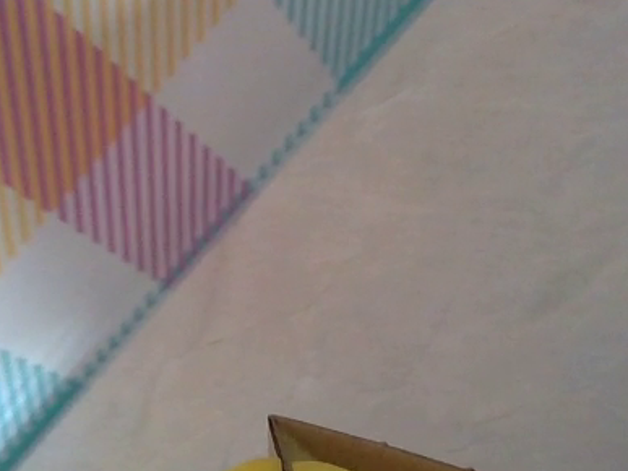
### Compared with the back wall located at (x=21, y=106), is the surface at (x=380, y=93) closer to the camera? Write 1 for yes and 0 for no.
0

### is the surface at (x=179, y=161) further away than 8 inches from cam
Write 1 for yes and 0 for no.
1

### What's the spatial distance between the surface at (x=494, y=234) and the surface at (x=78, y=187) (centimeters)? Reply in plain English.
The distance of the surface at (x=494, y=234) from the surface at (x=78, y=187) is about 22.5 centimeters.

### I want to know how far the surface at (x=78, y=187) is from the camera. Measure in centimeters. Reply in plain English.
From the lens, the surface at (x=78, y=187) is about 35.5 centimeters away.

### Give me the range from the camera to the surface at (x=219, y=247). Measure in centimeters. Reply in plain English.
The range from the camera to the surface at (x=219, y=247) is 38.1 centimeters.

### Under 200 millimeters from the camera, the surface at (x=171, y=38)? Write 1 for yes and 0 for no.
0

